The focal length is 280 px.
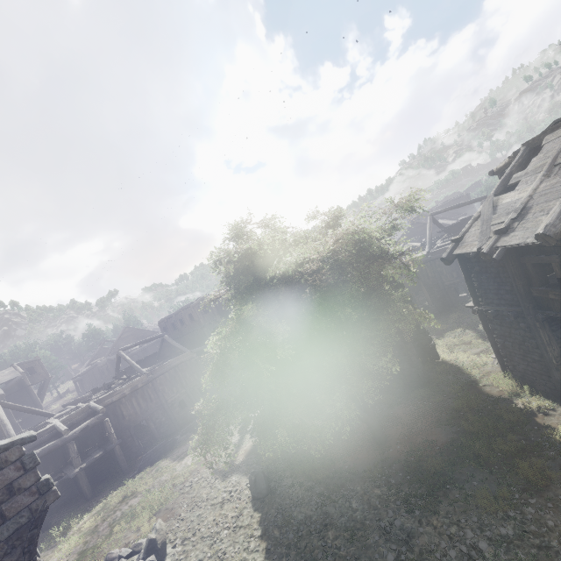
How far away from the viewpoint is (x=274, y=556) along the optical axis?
9242mm

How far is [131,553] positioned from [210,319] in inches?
880

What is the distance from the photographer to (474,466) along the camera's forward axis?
9.62 meters

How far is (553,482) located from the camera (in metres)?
8.14

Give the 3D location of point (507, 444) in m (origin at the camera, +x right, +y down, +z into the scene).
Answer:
(7.93, 5.73, 9.78)

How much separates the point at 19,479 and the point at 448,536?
40.5 ft

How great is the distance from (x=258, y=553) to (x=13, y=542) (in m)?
7.16

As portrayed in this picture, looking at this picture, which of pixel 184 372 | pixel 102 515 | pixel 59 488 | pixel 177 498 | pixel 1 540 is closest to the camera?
pixel 1 540

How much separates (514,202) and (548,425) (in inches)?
328

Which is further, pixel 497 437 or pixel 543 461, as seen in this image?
pixel 497 437

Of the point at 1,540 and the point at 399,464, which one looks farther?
the point at 399,464

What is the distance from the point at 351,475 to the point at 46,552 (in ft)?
52.7

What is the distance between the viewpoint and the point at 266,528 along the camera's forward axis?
34.4 feet

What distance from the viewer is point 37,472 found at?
8.41m

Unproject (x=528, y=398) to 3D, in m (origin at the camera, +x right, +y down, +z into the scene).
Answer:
(10.31, 4.91, 11.68)

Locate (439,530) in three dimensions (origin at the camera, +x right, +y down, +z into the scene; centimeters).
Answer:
(460, 724, 812)

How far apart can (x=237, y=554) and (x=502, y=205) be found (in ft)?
54.6

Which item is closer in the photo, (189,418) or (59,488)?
(59,488)

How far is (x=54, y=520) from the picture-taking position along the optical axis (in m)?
17.7

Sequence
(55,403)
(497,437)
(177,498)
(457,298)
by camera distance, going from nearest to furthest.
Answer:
1. (497,437)
2. (177,498)
3. (457,298)
4. (55,403)

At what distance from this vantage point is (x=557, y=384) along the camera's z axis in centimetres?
1052

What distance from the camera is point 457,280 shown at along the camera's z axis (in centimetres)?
2550

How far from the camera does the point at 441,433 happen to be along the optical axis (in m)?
11.7
